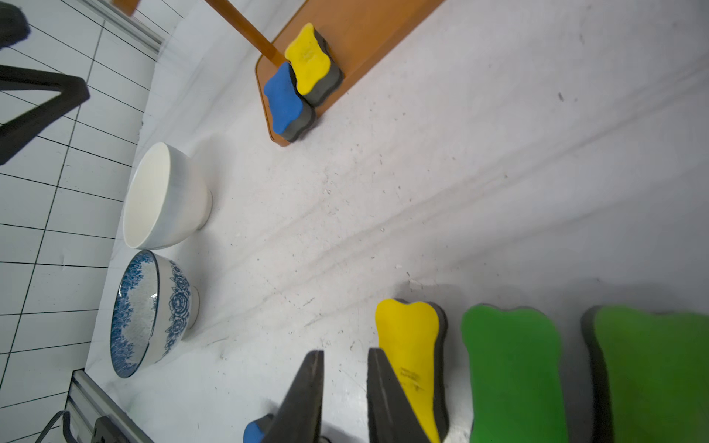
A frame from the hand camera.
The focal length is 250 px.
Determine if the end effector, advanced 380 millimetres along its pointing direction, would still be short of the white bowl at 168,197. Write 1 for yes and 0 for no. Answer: 0
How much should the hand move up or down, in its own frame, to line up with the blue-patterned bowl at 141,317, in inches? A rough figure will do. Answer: 6 inches down.
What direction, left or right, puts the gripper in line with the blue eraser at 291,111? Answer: Left.
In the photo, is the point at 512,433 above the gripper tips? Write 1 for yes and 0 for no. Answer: 0.
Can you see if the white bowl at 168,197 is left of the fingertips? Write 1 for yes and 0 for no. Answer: 1
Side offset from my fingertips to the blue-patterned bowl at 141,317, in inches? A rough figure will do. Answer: 10 inches left.
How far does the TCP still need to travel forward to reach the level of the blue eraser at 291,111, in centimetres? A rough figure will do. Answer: Roughly 18 centimetres.
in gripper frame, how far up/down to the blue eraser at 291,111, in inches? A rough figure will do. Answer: 3 inches up.
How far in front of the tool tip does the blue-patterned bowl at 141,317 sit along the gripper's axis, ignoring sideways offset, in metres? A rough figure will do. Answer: Roughly 0.16 metres.
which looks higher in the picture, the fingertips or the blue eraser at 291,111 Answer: The blue eraser at 291,111.
